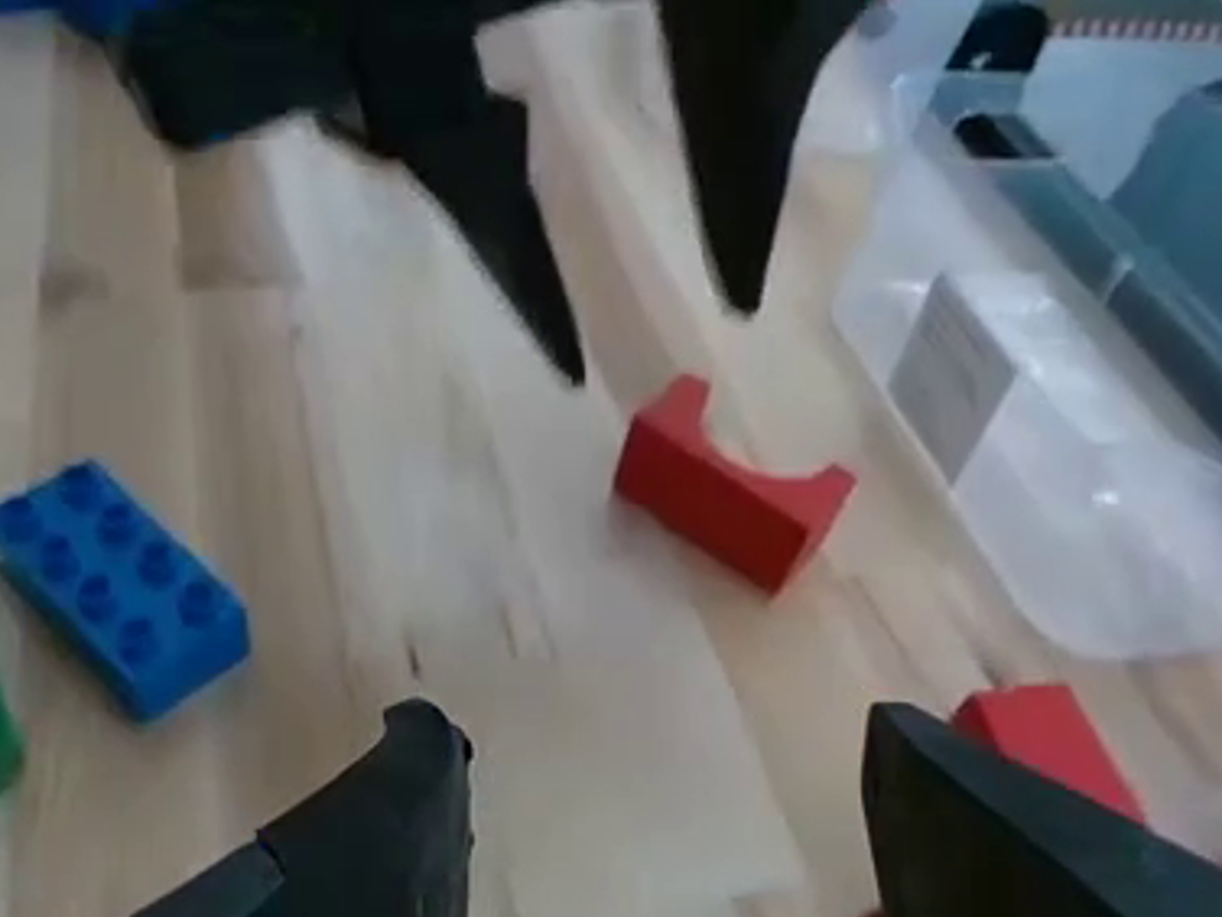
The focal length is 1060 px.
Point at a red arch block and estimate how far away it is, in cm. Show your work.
Location: (732, 482)
Opposite edges: (632, 416), (822, 542)
Size in pixels = √((822 − 632)² + (542 − 416)²) = 228 px
Physical size ≈ 6.4 cm
Depth = focal length × physical size / size in pixels = 1060 × 6.4 / 228 = 29.8 cm
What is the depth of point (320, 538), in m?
0.29
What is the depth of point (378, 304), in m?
0.36
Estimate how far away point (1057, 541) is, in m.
0.30
